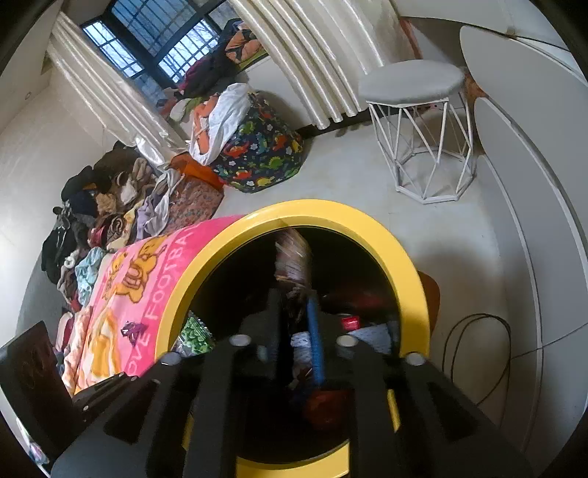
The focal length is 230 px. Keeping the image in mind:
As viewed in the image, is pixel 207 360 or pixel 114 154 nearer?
pixel 207 360

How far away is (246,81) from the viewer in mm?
1138

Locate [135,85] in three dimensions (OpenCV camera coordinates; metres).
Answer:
(-1.209, -1.200, 1.096)

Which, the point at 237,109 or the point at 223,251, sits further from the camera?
the point at 237,109

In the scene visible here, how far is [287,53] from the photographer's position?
82.3cm

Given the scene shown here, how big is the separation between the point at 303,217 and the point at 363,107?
1.155 m

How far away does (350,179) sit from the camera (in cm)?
102.0

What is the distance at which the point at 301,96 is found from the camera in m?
1.037

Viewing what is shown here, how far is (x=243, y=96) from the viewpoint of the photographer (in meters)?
0.955

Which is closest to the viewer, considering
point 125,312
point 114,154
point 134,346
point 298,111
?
point 134,346

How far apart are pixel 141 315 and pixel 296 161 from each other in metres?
1.134

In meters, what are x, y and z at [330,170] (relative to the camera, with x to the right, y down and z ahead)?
(0.197, -0.375, 1.140)

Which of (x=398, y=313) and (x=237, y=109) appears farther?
(x=237, y=109)

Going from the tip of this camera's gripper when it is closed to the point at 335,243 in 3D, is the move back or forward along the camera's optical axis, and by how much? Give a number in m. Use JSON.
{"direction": "forward", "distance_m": 0.090}

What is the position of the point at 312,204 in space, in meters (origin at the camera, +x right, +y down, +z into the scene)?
(0.020, -0.036, 0.219)

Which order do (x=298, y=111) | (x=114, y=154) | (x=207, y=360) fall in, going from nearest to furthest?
(x=207, y=360) < (x=298, y=111) < (x=114, y=154)

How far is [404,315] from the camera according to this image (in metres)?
0.123

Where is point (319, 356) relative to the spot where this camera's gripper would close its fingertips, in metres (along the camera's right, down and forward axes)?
(0.008, 0.005, -0.056)

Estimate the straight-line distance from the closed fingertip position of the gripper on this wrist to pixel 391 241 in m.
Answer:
0.084

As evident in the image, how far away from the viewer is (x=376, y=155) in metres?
1.014

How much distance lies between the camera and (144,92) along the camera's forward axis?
1671 mm

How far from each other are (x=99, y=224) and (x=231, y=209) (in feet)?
3.748

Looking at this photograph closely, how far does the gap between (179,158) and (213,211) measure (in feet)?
1.710

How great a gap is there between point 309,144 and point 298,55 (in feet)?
2.057

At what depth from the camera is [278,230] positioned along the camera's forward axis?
0.248 m

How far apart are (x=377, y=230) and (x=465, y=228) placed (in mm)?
666

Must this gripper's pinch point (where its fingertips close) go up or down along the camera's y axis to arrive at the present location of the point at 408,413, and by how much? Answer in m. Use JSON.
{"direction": "down", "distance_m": 0.018}
